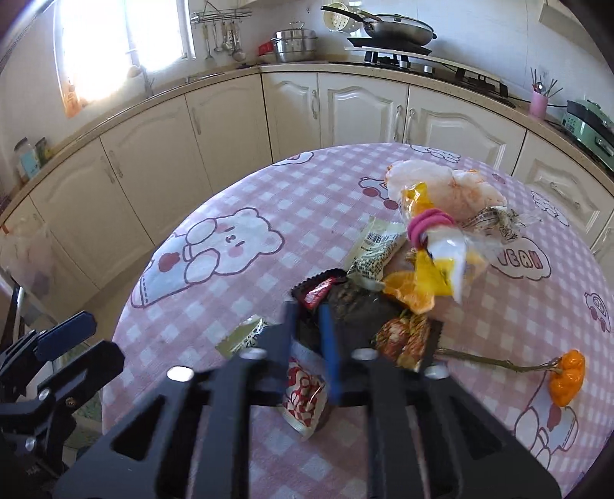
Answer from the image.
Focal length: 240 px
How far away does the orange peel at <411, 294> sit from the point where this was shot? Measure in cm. 12.6
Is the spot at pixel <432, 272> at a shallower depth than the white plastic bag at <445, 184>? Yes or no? Yes.
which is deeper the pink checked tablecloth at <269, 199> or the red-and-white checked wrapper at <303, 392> pink checked tablecloth
